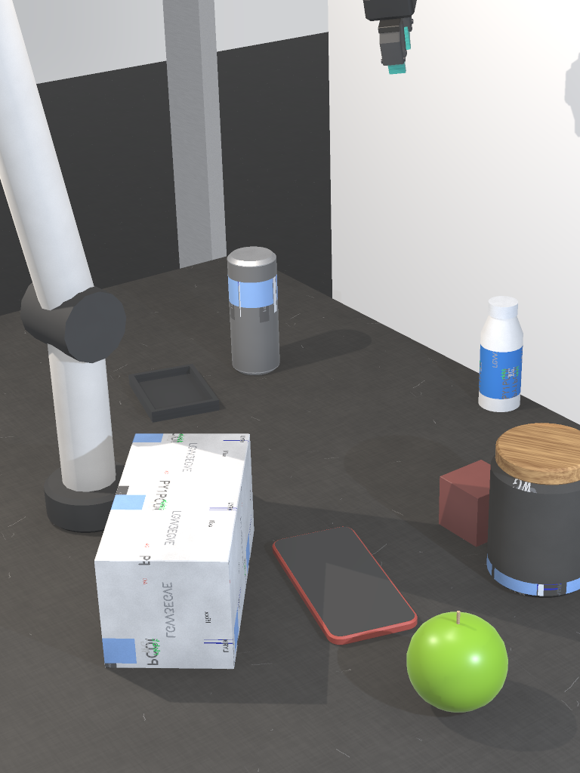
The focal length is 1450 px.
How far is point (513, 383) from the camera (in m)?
1.486
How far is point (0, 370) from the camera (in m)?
1.623
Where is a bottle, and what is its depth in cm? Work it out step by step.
Location: (501, 356)
Opposite edges: (498, 411), (503, 296)
Apparent span = √((503 − 498)² + (411 − 296)²) = 115 px
Actual span ≈ 12.1 cm
Depth = focal length × actual span / apparent span = 1450 × 12.1 / 115 = 152.6 cm
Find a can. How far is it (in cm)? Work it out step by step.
Location: (254, 310)
Opposite edges: (251, 247), (255, 374)
Apparent span = √((255 − 251)² + (374 − 247)²) = 127 px
Actual span ≈ 14.0 cm
Depth = focal length × actual span / apparent span = 1450 × 14.0 / 127 = 159.8 cm
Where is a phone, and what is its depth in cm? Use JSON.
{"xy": [343, 586], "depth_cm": 120.2}
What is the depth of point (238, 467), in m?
1.201
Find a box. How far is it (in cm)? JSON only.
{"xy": [177, 552], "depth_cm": 108.5}
